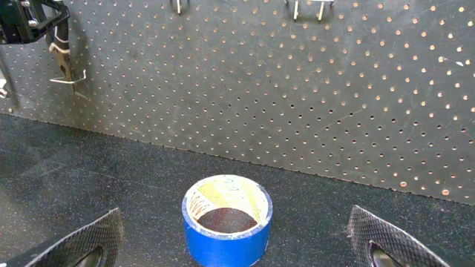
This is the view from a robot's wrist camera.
For the blue tape roll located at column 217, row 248, give the up-or-down offset from the gripper's boresight in the wrist image. Roughly is fine. -> 12 cm down
Along the approach axis, how far is the blue tape roll ahead of the jaws? Roughly is fine. -> 7 cm
Please say if the blue tape roll is on the left or right of the tool. -> Left
